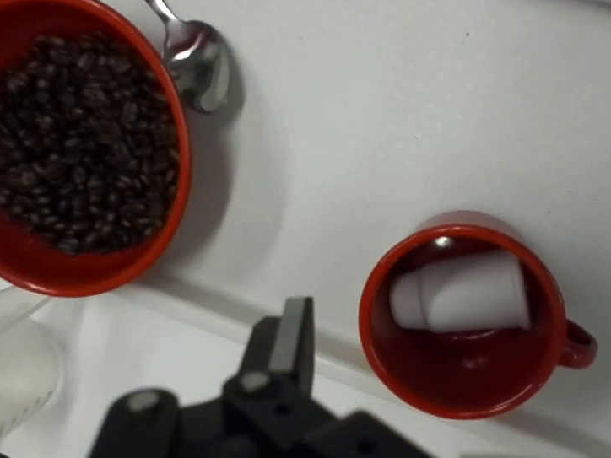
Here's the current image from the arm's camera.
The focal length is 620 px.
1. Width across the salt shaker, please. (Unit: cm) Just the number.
3.9
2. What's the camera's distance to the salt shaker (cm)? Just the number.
31.8
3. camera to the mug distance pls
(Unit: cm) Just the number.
33.2
